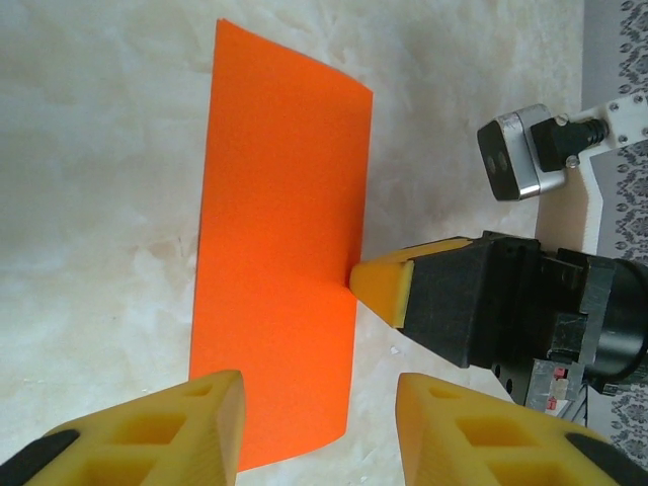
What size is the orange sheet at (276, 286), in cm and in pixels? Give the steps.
Physical size ≈ 20.1 cm
Opposite edges: (262, 463), (295, 52)
Size in the image = √((295 - 262)² + (463 - 52)²) = 412 px
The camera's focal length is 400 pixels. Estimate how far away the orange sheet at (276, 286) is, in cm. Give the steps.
Distance from the camera = focal length × physical size / size in the image = 400 × 20.1 / 412 = 19.5 cm
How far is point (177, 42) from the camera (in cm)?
15.4
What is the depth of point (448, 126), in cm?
30.5
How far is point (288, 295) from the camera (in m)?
0.198
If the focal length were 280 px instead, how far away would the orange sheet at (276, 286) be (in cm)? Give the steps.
Distance from the camera = focal length × physical size / size in the image = 280 × 20.1 / 412 = 13.7 cm
